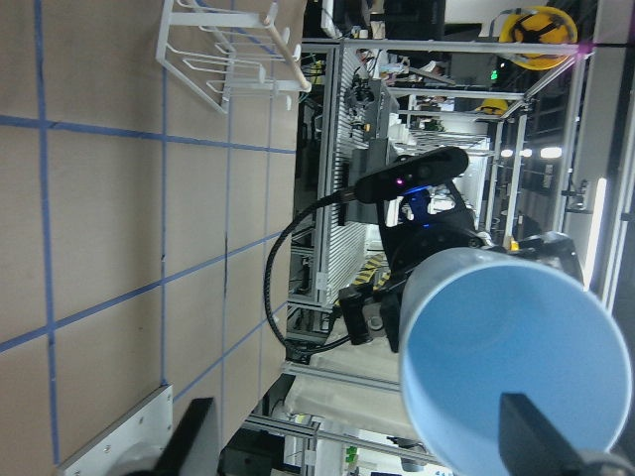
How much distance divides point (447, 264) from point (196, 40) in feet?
1.636

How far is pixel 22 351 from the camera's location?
1.464 ft

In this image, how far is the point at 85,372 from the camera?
20.33 inches

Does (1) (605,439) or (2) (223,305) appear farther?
(2) (223,305)

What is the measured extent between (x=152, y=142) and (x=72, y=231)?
0.466ft

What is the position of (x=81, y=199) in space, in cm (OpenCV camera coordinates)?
(-24.9, -3.9, 47.5)

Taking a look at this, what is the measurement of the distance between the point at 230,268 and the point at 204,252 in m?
0.077

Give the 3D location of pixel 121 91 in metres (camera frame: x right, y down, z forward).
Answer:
(-0.216, -0.157, 0.495)

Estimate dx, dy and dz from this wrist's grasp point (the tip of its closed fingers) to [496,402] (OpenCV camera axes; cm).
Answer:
(7.5, 2.4, 6.8)

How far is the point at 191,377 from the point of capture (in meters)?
0.698

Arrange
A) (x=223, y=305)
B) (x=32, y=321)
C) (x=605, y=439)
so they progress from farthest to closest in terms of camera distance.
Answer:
(x=223, y=305) → (x=32, y=321) → (x=605, y=439)

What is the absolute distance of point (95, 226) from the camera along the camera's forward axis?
49.5 cm

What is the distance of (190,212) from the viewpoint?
63.2cm

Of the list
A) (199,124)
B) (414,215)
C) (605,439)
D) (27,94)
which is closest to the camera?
(605,439)

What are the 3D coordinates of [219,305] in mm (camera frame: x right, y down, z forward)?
(-163, 110, 734)

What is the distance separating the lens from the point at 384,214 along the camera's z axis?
0.317 metres

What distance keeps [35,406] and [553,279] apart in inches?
19.65

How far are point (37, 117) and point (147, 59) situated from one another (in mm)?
150

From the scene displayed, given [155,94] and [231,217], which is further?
[231,217]

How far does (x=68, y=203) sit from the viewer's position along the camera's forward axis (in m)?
0.463

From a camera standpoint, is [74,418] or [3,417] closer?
[3,417]

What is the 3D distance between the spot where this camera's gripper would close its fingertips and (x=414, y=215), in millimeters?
177

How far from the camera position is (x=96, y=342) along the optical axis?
52.3 centimetres

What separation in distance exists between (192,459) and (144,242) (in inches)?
19.00

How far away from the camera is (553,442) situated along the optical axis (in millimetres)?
114

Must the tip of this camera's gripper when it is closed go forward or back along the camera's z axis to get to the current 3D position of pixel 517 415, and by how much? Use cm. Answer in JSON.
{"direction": "back", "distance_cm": 2.9}

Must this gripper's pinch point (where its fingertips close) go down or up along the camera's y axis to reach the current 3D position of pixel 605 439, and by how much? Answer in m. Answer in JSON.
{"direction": "down", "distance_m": 0.033}
